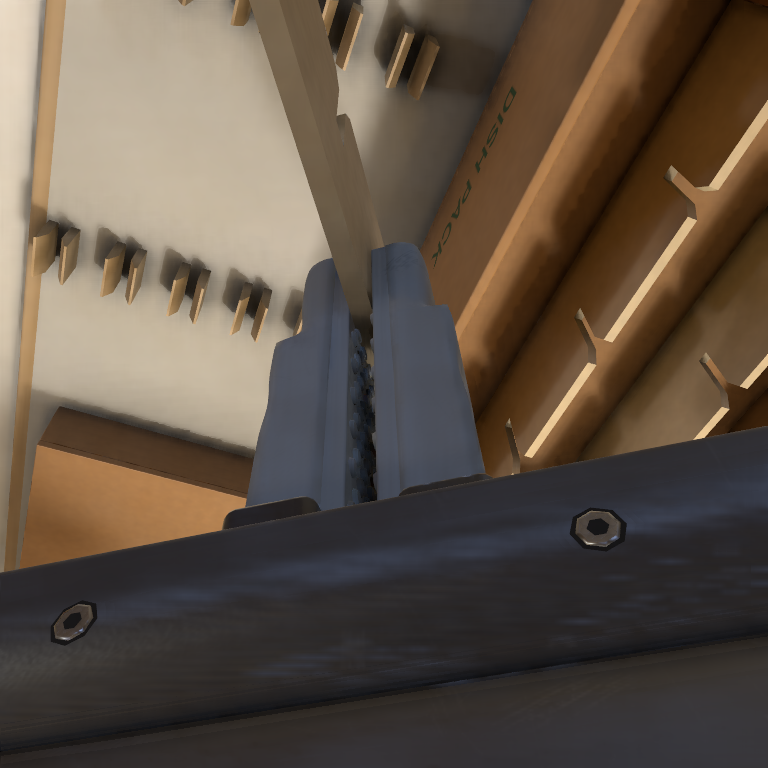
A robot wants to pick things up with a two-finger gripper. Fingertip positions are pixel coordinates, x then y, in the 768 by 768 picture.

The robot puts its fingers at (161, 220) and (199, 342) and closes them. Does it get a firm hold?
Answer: No

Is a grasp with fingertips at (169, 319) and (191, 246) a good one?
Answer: Yes

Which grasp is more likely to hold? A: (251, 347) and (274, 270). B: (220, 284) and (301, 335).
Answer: A

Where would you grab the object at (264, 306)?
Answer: [[252, 350], [273, 267]]

